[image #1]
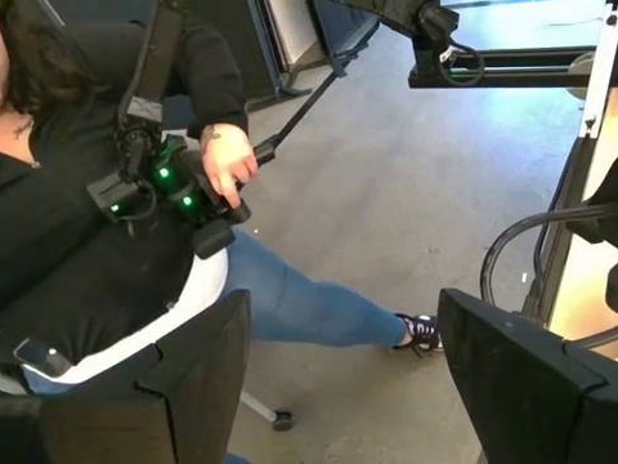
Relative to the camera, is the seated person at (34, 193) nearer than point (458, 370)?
no
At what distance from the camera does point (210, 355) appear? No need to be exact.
7 centimetres
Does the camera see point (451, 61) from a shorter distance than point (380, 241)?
yes
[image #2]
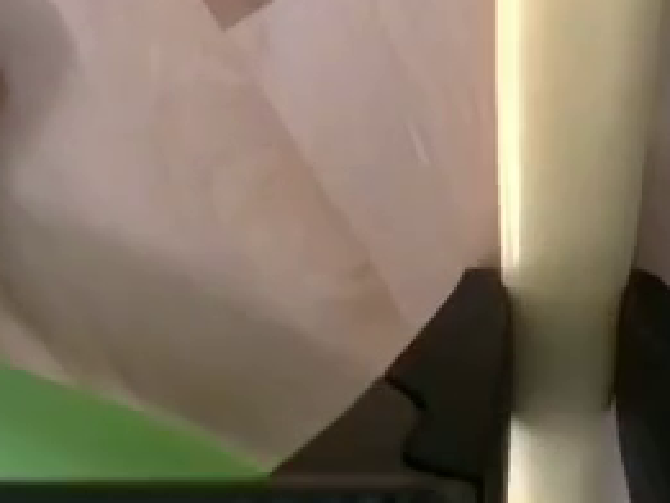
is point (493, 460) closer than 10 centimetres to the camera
yes
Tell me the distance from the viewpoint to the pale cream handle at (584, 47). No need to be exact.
8 centimetres
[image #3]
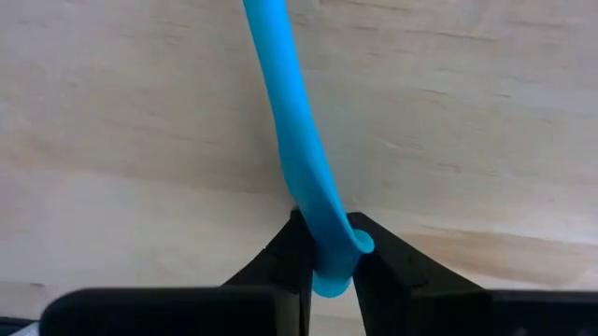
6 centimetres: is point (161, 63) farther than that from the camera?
yes
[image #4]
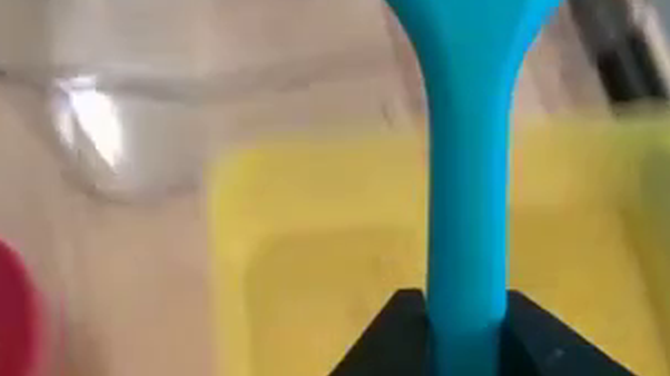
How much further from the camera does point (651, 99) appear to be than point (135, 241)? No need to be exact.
4 centimetres
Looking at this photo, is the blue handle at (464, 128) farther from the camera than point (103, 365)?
no
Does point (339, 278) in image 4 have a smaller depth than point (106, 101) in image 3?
no
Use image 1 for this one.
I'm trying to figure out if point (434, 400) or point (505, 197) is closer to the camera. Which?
point (434, 400)
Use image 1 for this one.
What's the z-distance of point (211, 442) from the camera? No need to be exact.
8 centimetres
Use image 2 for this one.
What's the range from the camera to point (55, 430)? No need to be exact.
11 centimetres
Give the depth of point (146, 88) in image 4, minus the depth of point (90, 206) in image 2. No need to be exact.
18 centimetres
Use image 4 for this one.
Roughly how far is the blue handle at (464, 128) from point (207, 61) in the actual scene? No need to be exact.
23 centimetres
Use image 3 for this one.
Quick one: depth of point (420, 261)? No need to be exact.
7 centimetres
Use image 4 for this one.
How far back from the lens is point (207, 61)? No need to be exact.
31 centimetres
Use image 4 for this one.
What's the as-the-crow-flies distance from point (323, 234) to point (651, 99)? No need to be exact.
17 centimetres
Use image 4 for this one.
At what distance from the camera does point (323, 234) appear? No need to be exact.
28 centimetres
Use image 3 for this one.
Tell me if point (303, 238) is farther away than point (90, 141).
no
